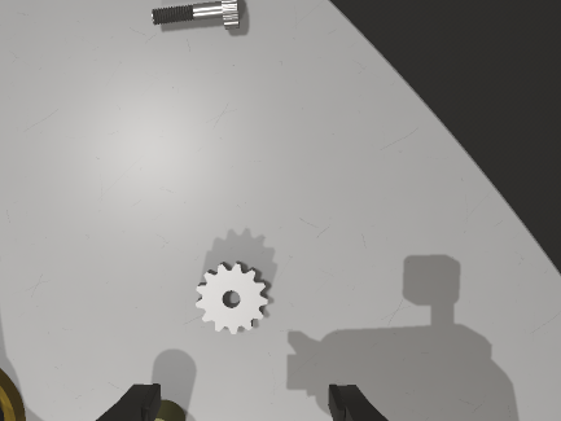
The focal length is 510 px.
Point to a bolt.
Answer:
(204, 11)

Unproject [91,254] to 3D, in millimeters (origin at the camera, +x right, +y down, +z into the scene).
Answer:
(-133, 32, 344)

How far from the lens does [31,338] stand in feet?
1.127

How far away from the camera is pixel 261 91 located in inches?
13.58

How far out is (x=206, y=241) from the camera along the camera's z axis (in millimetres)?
346

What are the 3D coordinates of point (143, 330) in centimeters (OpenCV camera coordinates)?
(-9.6, 8.5, 34.5)

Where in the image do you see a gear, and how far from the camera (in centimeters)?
[227, 308], 33.0 centimeters

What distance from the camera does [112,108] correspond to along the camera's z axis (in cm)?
34.3

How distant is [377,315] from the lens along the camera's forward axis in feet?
1.145

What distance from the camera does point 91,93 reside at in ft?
1.122

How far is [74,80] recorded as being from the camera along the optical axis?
34.2cm

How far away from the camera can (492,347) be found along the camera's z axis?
0.352 metres
